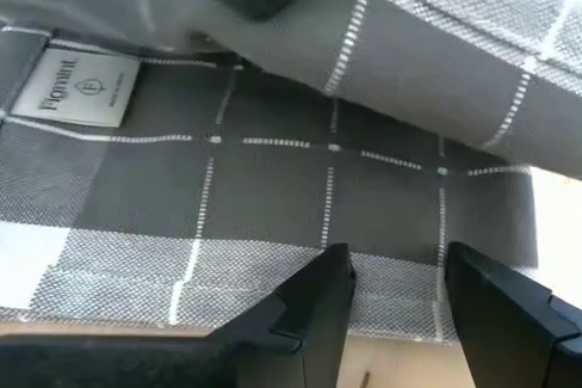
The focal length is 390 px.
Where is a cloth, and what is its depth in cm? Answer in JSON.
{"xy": [147, 221], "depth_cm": 10.9}
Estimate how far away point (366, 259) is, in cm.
10.8
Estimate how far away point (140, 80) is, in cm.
12.5
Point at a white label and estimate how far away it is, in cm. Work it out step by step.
Position in the image: (78, 88)
Edges: (28, 80), (130, 94)
Apparent span = √((130 − 28)² + (94 − 80)²) = 103 px
Real span ≈ 3.1 cm
Distance = focal length × real span / apparent span = 390 × 3.1 / 103 = 11.7 cm
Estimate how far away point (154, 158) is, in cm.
11.6
